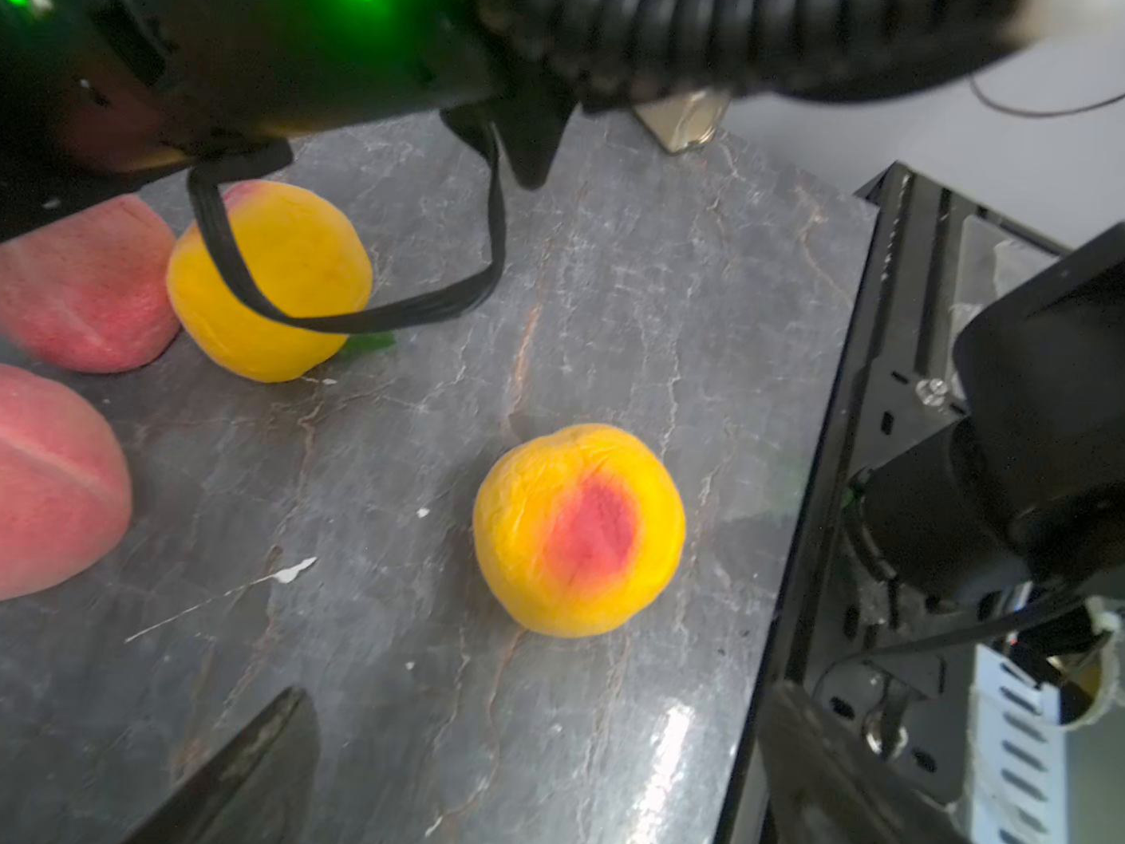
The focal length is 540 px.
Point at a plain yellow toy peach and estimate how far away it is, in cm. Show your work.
Position in the image: (576, 514)
Endpoints: (482, 573), (676, 490)
Span in the image = √((676 - 482)² + (573 - 490)²) = 211 px
Physical span ≈ 7.2 cm
Depth = focal length · physical span / span in the image = 540 · 7.2 / 211 = 18.4 cm
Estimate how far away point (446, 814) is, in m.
0.19
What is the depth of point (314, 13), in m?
0.07
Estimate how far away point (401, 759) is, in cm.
19.4
